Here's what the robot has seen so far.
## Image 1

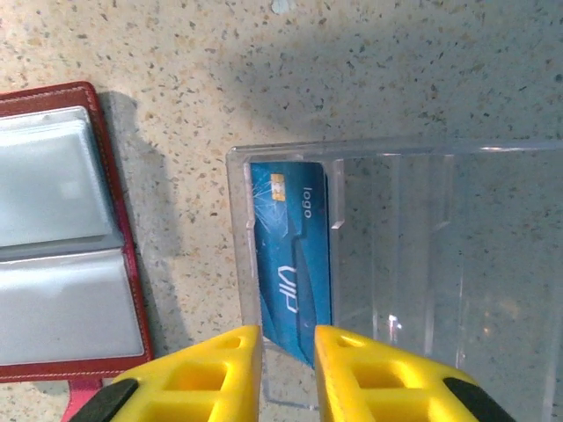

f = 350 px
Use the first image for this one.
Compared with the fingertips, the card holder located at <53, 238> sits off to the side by 4.7 inches to the left.
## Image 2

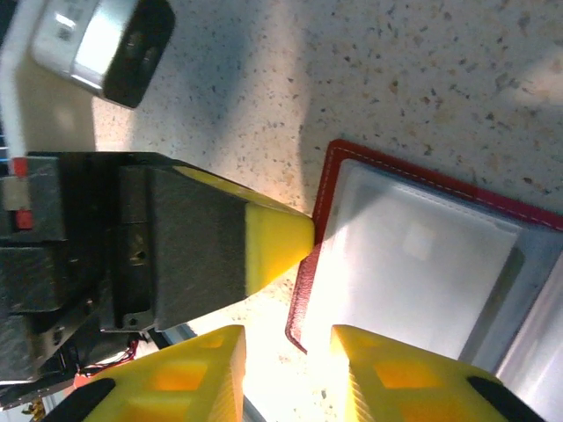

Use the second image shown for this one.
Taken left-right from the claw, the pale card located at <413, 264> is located 1.6 inches to the right.
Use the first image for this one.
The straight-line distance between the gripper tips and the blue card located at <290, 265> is 2.0 inches.
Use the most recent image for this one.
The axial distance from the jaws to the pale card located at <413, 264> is 1.0 inches.
